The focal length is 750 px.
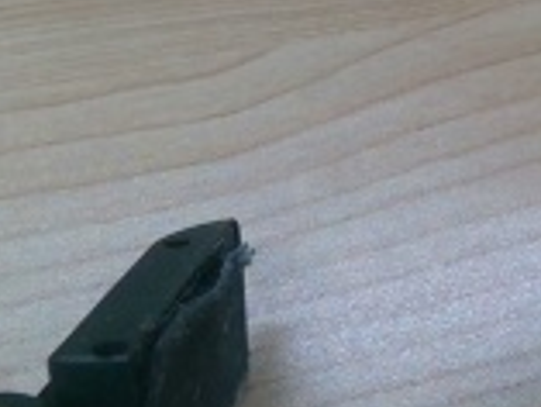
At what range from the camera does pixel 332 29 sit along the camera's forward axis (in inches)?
5.59

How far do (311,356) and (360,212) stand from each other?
25mm

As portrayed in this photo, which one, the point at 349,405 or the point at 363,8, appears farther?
the point at 363,8

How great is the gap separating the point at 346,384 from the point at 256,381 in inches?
0.50

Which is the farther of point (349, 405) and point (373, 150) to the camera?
point (373, 150)

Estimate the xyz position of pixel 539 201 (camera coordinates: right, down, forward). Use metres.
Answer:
(0.043, 0.000, 0.116)

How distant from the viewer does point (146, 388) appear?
2.72 inches

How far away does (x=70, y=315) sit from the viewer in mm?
117

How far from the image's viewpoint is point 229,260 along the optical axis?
0.089m

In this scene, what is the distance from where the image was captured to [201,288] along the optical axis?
0.083 m

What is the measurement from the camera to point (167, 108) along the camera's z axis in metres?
0.137

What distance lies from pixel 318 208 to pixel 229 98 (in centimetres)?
2.8

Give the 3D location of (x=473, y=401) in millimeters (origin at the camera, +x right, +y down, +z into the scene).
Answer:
(28, 28, 101)

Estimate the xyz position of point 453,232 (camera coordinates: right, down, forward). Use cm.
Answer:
(2.9, 0.5, 11.5)

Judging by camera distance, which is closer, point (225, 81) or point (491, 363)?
point (491, 363)

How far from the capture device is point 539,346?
0.104 metres

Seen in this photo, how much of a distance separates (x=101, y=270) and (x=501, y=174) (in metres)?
0.065

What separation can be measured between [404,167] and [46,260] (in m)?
0.058

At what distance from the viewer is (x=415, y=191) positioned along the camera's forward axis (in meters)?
0.120

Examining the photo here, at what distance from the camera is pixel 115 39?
147mm
